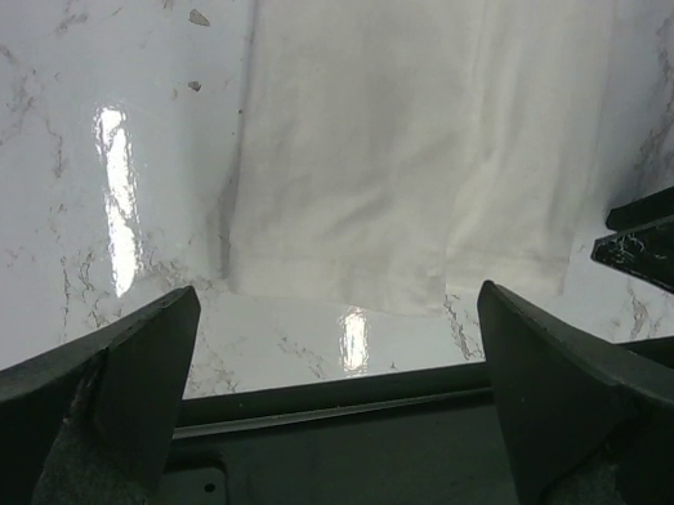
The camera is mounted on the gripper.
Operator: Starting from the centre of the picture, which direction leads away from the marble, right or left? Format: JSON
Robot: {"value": "right"}
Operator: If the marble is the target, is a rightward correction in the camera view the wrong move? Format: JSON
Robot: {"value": "yes"}
